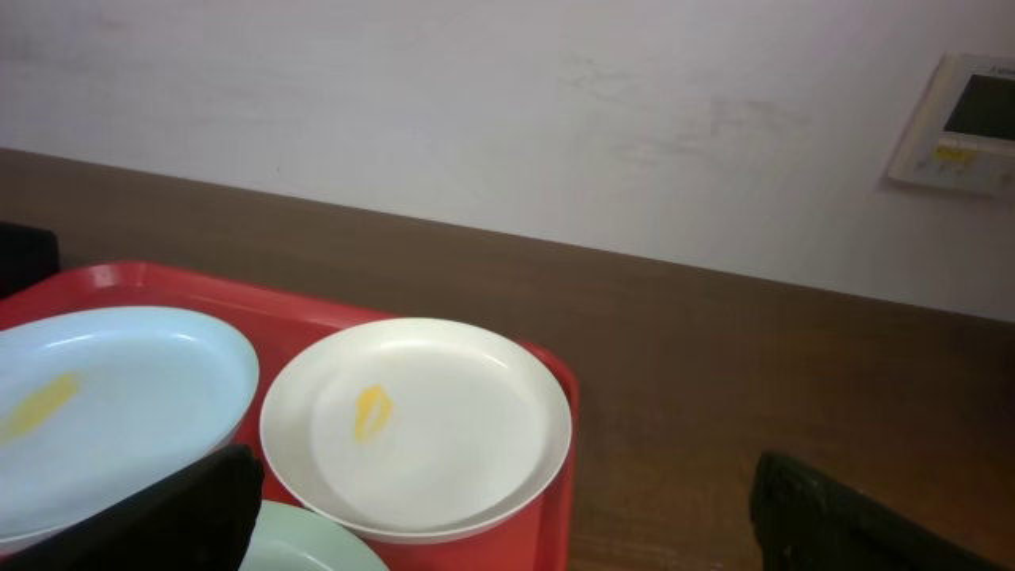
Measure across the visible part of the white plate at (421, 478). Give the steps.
Physical size ≈ 18.4 cm
Edge pixels: (260, 430), (570, 430)
Size in pixels = 570 - 260 = 310 px
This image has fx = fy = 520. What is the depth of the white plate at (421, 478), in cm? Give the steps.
Depth = focal length * physical size / size in pixels = 520 * 18.4 / 310 = 30.9 cm
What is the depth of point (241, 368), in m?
0.338
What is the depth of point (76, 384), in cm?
32.2
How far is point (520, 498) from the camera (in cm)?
28.2
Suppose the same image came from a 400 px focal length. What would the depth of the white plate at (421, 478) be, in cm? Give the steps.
Depth = focal length * physical size / size in pixels = 400 * 18.4 / 310 = 23.7 cm
